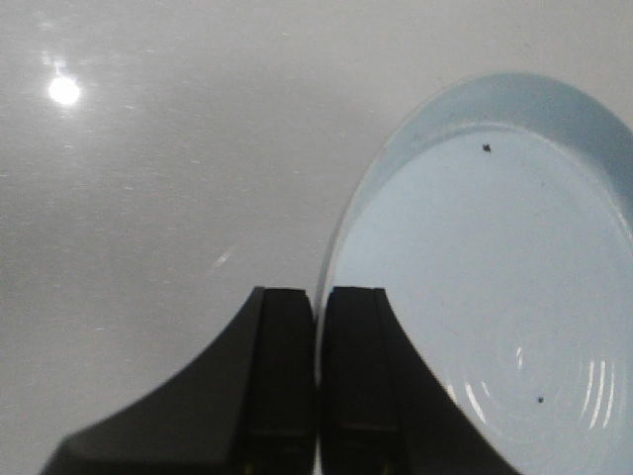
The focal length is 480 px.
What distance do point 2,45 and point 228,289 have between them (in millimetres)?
150

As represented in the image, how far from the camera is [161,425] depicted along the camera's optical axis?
0.225 feet

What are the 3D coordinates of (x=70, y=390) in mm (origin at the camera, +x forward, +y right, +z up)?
(198, -100, -71)

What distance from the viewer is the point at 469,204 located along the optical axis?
6.47 inches

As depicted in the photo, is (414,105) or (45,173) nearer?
(45,173)

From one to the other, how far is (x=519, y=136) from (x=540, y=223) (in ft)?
0.107

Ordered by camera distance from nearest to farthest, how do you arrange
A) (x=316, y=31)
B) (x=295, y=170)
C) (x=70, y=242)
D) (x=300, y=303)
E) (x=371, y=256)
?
(x=300, y=303), (x=371, y=256), (x=70, y=242), (x=295, y=170), (x=316, y=31)

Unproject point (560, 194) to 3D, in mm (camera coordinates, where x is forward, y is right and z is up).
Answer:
(185, 92, 8)

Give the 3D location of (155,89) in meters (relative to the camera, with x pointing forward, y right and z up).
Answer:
(0.240, -0.080, 0.062)

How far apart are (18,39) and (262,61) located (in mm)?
115

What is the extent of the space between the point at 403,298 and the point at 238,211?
11.6cm

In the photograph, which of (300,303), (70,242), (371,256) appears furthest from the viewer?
(70,242)

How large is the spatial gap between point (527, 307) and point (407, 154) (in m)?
0.070

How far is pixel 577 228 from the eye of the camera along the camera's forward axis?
0.614 ft

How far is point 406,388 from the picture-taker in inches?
3.21

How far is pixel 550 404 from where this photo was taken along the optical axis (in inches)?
6.71

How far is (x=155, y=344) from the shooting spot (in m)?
0.214

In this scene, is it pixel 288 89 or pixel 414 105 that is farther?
pixel 414 105

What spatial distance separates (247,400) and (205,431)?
0.034 feet

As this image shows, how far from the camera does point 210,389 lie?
7.7 cm

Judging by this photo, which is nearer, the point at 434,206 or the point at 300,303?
the point at 300,303

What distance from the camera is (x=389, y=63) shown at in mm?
298

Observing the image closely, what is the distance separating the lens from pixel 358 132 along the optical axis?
10.96 inches
